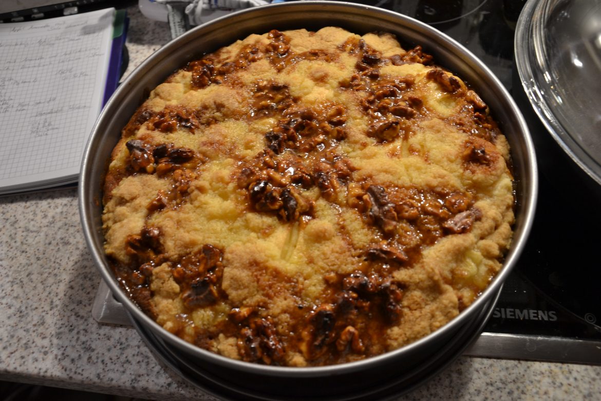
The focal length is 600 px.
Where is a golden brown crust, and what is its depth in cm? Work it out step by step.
Pixel: (307, 198)
Opposite edges: (102, 216), (511, 183)
Size in pixels = sqrt((511 - 102)^2 + (216 - 183)^2) = 410 px
True size: about 25.0 cm
Depth = focal length * true size / size in pixels = 600 * 25.0 / 410 = 36.6 cm
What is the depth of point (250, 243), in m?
0.348
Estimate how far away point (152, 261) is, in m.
0.353
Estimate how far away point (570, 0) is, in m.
0.415
